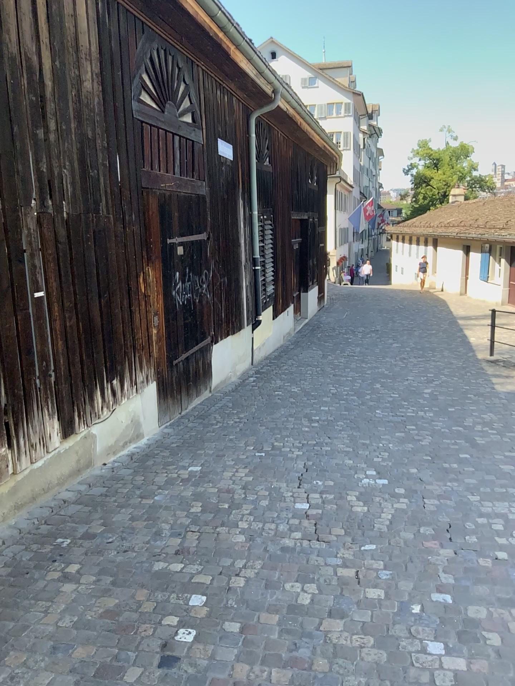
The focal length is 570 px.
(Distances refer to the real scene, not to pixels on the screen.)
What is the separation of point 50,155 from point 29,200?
0.52 m

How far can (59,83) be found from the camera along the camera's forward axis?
4273 millimetres

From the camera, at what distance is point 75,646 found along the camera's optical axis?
8.19 ft

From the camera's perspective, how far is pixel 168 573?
311 centimetres

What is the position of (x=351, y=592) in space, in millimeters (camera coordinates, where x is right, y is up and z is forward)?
(470, -1274, 2902)

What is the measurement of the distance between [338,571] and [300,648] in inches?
27.7

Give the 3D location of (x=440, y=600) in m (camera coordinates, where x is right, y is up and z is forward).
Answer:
(0.89, -1.28, 2.81)

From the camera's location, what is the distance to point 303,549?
11.1ft

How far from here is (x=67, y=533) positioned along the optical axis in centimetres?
362

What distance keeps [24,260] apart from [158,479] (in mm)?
1978

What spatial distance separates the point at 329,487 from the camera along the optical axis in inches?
172

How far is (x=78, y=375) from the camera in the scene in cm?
455

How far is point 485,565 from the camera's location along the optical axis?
10.4 ft

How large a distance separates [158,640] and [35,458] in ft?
6.30

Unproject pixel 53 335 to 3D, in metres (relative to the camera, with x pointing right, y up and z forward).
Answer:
(-1.50, 0.04, 4.20)

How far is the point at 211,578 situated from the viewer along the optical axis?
3.06m
